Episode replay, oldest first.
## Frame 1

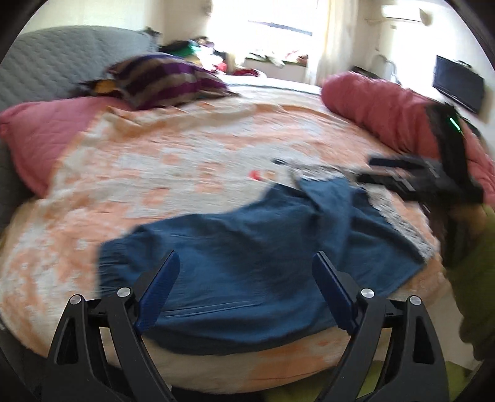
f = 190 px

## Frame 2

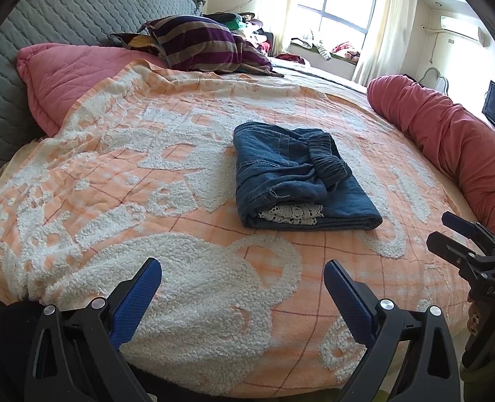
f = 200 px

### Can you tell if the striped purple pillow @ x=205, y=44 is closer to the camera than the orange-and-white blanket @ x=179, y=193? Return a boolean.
false

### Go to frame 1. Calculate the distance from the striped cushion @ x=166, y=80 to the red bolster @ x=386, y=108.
The distance from the striped cushion @ x=166, y=80 to the red bolster @ x=386, y=108 is 0.871 metres.

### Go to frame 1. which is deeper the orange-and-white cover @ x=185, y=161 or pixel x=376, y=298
Comparing how far the orange-and-white cover @ x=185, y=161 and pixel x=376, y=298 are from the camera, the farther is the orange-and-white cover @ x=185, y=161.

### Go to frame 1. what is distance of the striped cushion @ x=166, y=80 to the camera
Relative to the camera, the striped cushion @ x=166, y=80 sits at a depth of 0.561 metres.

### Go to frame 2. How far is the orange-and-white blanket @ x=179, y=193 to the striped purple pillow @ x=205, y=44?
Going straight from the orange-and-white blanket @ x=179, y=193 to the striped purple pillow @ x=205, y=44 covers 0.620 metres.

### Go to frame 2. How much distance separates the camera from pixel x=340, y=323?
Measured from the camera, pixel x=340, y=323 is 0.148 metres away.

